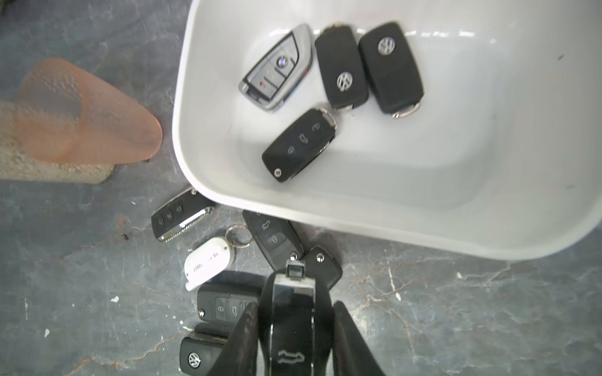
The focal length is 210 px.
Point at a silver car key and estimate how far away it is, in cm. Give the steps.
Location: (268, 84)
Edges: (267, 52), (299, 82)
Apparent size = √((299 - 267)² + (82 - 52)²) = 44 px
Physical size ≈ 3.9 cm
Depth = focal length × physical size / apparent size = 210 × 3.9 / 44 = 18.6 cm
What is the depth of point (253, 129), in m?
0.203
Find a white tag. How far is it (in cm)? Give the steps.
Location: (210, 259)
Edges: (196, 248), (214, 275)
Apparent size = √((214 - 196)² + (275 - 248)²) = 32 px
Physical size ≈ 3.1 cm
Depth = focal length × physical size / apparent size = 210 × 3.1 / 32 = 20.3 cm
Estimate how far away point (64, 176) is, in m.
0.209
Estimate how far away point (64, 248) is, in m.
0.258
